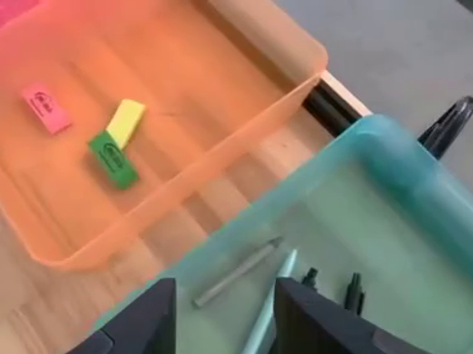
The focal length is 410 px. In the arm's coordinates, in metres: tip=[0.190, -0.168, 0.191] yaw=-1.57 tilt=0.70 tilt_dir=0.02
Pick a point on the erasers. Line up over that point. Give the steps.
Erasers: pixel (116, 160)
Going straight down, the gripper lands at: (211, 342)
Gap right in the image ≈ -0.076 m
Gap up in the image ≈ 0.143 m
Image right, in the arm's axes = (cos(yaw), sin(yaw)) = (cos(-1.57), sin(-1.57)) = (0.001, -1.000)
Image up, in the arm's axes = (-sin(yaw), cos(yaw)) = (1.000, 0.001)
Move = gap right * image right + gap up * image up = -0.076 * (0.001, -1.000) + 0.143 * (1.000, 0.001) = (0.143, 0.076) m
New position = tip + move = (0.190, -0.168) + (0.143, 0.076) = (0.333, -0.092) m
Length of the move = sqrt(0.143^2 + 0.076^2) = 0.162 m
Lined up already (within 0.02 m)? 0.162 >= 0.02, so no
